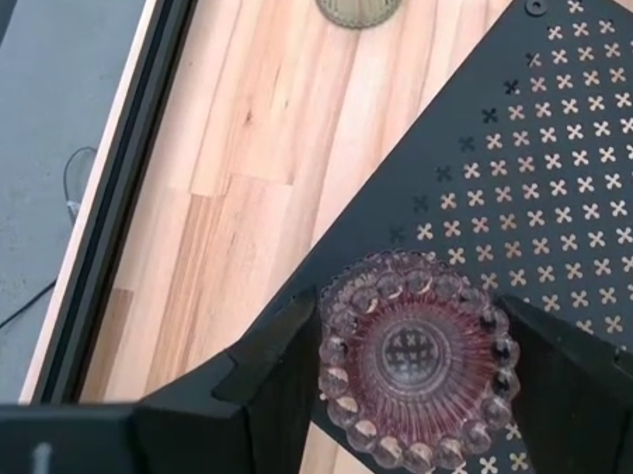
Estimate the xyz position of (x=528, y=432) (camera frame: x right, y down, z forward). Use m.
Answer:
(0.041, 0.038, 0.083)

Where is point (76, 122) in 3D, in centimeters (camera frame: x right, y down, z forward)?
(-63.7, -30.7, 129.1)

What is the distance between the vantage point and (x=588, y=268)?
167 mm

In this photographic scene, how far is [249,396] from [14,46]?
1.632 m

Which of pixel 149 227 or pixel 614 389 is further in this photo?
pixel 149 227

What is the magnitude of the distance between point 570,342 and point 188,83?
34.2 cm

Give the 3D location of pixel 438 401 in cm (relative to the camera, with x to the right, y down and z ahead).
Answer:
(2.4, 3.3, 8.8)

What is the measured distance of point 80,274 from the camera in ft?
1.058

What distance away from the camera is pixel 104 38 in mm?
1320

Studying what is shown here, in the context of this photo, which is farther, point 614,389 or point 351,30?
point 351,30

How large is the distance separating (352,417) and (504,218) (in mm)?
119

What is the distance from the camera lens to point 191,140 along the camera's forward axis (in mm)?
348

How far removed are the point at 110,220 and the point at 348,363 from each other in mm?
281

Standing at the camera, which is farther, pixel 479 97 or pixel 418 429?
pixel 479 97

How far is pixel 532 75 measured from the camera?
0.593 ft

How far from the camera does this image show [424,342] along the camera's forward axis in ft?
0.295

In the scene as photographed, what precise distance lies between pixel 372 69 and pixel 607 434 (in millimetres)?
319

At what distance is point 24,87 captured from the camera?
52.51 inches

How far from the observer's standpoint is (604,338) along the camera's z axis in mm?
162

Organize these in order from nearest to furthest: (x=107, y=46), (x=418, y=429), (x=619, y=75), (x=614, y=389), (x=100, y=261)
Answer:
(x=614, y=389), (x=418, y=429), (x=619, y=75), (x=100, y=261), (x=107, y=46)

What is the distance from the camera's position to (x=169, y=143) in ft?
1.147

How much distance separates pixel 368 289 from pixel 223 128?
0.282 m

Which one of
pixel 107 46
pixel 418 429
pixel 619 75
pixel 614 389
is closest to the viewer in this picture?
pixel 614 389
